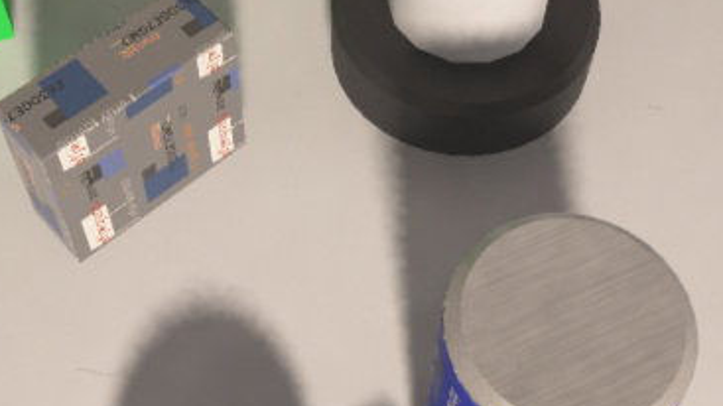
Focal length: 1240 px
**Question:** Does the can @ (550, 383) appear closer to the camera than pixel (24, 136) in this picture?
**Answer:** yes

**Question:** Let me know whether pixel (442, 117) is farther from the camera than 0.2 metres.
**Answer:** yes

**Question:** How far from the camera would you say pixel (507, 338) is (meters)? Digits only.
**Answer:** 0.318

**Question:** Distance of pixel (245, 48) relative to the can @ (550, 383) (meters)? Digits only.
**Answer:** 0.246

**Question:** Estimate the distance from the camera to pixel (211, 38). [meters] Digits only.
**Answer:** 0.423

